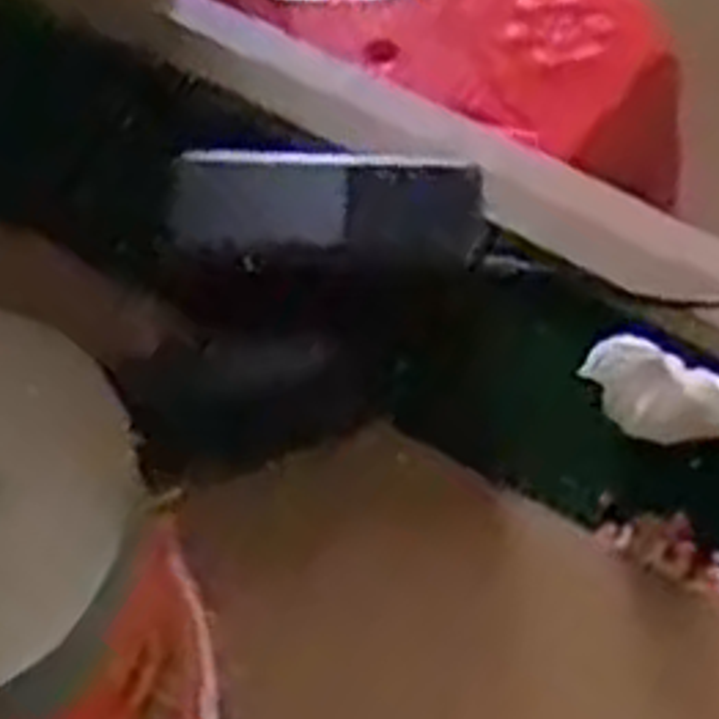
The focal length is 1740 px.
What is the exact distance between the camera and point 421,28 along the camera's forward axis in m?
1.05

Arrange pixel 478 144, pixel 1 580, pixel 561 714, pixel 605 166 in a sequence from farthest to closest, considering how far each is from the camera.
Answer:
pixel 605 166 → pixel 478 144 → pixel 561 714 → pixel 1 580

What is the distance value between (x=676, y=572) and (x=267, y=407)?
17.0 centimetres

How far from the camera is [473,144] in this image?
779 mm

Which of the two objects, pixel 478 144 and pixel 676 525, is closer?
pixel 676 525

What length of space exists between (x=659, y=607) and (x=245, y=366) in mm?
186

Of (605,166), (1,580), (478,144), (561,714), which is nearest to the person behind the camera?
(1,580)

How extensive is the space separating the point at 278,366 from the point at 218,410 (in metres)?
0.03

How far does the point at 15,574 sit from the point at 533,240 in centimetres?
36.3

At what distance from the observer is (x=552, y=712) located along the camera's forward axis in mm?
666

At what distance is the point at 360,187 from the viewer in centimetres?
72.5

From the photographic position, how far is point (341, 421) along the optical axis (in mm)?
688

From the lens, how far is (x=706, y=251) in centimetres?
74.5

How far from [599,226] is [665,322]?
2.25 inches

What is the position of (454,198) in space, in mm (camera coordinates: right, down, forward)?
(39, -66, 714)

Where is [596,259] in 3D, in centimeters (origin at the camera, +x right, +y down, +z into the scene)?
(10.3, -4.3, 75.0)

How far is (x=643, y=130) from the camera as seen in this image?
3.429 feet

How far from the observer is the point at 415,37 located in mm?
1054

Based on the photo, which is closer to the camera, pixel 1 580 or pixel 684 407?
pixel 1 580

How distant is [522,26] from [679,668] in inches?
19.92

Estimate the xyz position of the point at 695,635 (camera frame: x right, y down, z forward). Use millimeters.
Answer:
(127, 104, 669)

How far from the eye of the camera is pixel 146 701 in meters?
0.52

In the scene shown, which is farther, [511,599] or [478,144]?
[478,144]
